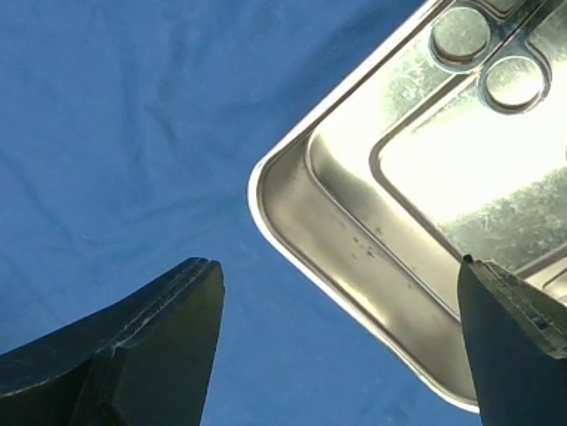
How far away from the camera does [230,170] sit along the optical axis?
0.948ft

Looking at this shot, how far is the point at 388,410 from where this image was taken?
13.41 inches

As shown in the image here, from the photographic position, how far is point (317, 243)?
25.7cm

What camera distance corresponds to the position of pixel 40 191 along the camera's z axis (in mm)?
352

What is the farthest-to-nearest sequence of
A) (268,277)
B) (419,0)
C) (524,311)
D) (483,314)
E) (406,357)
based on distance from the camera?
(268,277) > (406,357) > (419,0) > (483,314) > (524,311)

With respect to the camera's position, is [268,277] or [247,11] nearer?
[247,11]

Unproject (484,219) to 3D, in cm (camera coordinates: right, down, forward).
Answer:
(8.9, 0.3, 25.1)

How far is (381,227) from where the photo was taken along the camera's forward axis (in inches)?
10.79

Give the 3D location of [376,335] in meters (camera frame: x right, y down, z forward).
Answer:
(0.041, 0.053, 0.253)

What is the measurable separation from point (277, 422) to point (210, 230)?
5.90 inches

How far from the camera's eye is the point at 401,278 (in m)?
0.279

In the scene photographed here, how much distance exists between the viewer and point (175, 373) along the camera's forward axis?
11.4 centimetres

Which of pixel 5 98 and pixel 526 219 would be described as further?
pixel 5 98

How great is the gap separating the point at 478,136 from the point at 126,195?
0.191m

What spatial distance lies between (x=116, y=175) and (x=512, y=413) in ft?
0.854

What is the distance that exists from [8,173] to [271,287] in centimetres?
17.0

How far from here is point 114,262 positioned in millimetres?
361

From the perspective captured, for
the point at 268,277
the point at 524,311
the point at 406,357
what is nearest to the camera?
the point at 524,311

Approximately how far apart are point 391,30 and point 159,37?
4.20 inches

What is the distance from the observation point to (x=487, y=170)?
238 millimetres

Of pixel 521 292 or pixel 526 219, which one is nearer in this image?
pixel 521 292

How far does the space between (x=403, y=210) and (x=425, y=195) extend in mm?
14

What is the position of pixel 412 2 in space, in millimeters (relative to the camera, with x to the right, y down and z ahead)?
(48, -80, 213)
